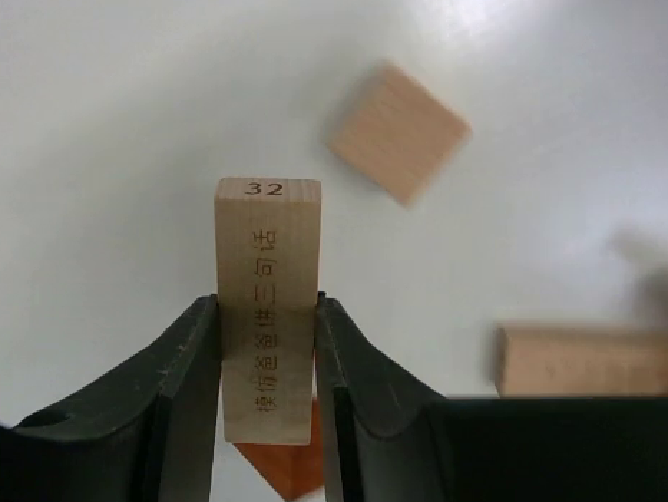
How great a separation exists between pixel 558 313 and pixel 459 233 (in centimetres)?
4.7

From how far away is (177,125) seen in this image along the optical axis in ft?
0.636

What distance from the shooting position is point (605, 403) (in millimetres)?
35

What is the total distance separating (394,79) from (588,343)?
11.6 cm

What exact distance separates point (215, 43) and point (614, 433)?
179 mm

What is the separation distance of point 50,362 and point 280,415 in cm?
13.3

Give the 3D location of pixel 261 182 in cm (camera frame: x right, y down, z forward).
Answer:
(-1.7, -1.6, 13.1)

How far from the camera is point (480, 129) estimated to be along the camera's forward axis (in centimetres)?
18.7

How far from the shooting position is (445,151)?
0.164 metres

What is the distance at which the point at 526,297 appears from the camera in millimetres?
206

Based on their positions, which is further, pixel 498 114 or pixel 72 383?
pixel 72 383

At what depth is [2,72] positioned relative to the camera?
191 millimetres

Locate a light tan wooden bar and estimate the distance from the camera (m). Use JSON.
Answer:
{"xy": [267, 237], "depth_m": 0.128}

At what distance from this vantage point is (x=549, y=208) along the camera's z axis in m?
0.194

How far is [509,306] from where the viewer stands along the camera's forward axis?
20.7cm

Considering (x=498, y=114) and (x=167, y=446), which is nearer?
(x=167, y=446)

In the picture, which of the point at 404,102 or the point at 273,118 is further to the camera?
the point at 273,118

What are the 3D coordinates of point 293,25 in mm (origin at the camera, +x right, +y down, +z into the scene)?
(-13, -73, 180)
